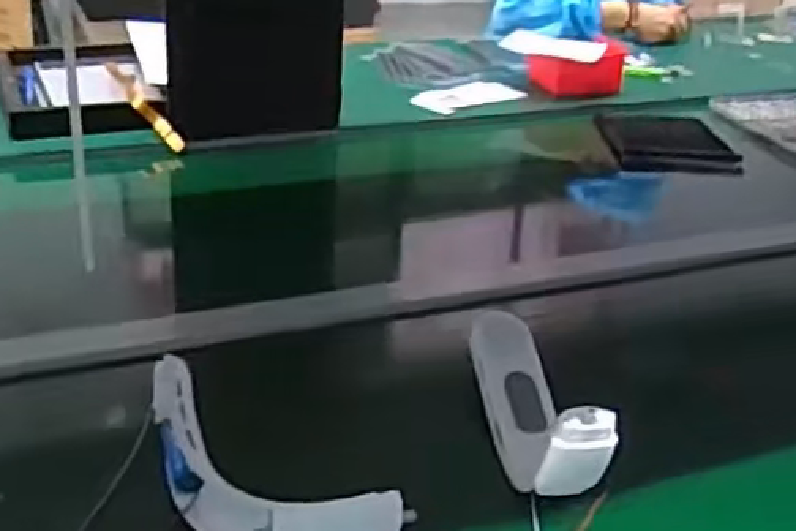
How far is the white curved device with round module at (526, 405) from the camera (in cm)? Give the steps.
Opposite edges: (506, 311), (563, 497)
Physical size ≈ 14.1 cm
Size in the image = √((563 - 506)² + (497 - 311)²) = 195 px
Focal length ≈ 1000 px
Depth = focal length · physical size / size in the image = 1000 · 14.1 / 195 = 72.3 cm
